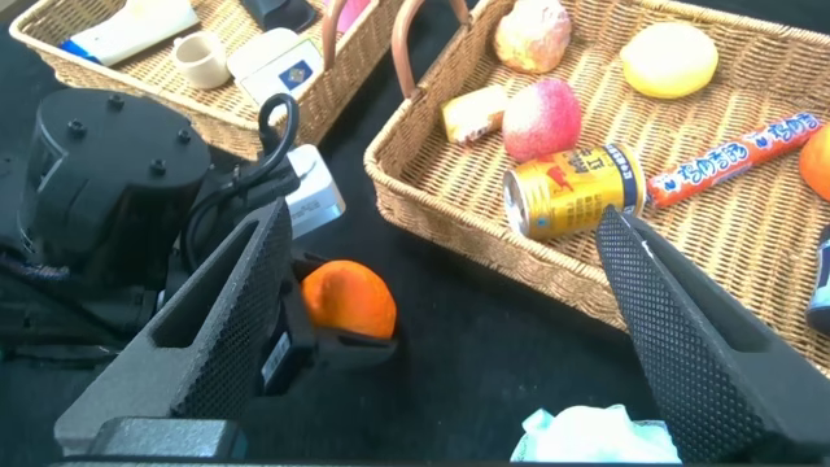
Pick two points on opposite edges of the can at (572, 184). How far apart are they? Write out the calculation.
Actual span: about 6.2 cm
Opposite edges: (565, 152), (583, 229)
Span in the image = sqrt((583 - 565)^2 + (229 - 152)^2) = 79 px
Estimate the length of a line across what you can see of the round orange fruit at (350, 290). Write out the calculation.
Actual span: about 4.7 cm
Opposite edges: (343, 328), (356, 263)
Span in the image = sqrt((356 - 343)^2 + (328 - 263)^2) = 66 px
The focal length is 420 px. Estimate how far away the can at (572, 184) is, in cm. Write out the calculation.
Depth = focal length * actual span / span in the image = 420 * 6.2 / 79 = 33.0 cm
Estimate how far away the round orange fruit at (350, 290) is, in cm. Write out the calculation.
Depth = focal length * actual span / span in the image = 420 * 4.7 / 66 = 29.9 cm
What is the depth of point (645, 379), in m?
0.306
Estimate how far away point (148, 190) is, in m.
0.148
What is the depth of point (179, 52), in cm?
47.7
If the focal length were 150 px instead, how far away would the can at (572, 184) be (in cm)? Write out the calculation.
Depth = focal length * actual span / span in the image = 150 * 6.2 / 79 = 11.8 cm
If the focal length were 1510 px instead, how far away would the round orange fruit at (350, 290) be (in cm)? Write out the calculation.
Depth = focal length * actual span / span in the image = 1510 * 4.7 / 66 = 107.5 cm
